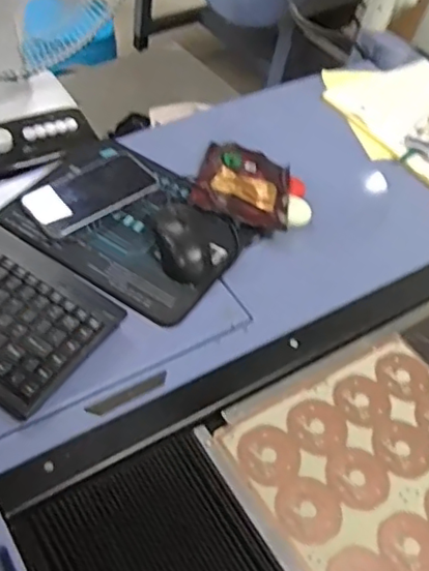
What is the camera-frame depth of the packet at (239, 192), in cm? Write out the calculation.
Edges: (199, 167), (288, 201)
True size across the view ≈ 12.4 cm
Size in pixels = sqrt((288 - 199)^2 + (201 - 167)^2) = 95 px
Focal length ≈ 610 px
Depth = focal length * true size / size in pixels = 610 * 12.4 / 95 = 79.6 cm
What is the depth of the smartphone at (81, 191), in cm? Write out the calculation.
Edges: (35, 221), (146, 166)
True size across the view ≈ 14.9 cm
Size in pixels = sqrt((146 - 35)^2 + (221 - 166)^2) = 124 px
Depth = focal length * true size / size in pixels = 610 * 14.9 / 124 = 73.3 cm
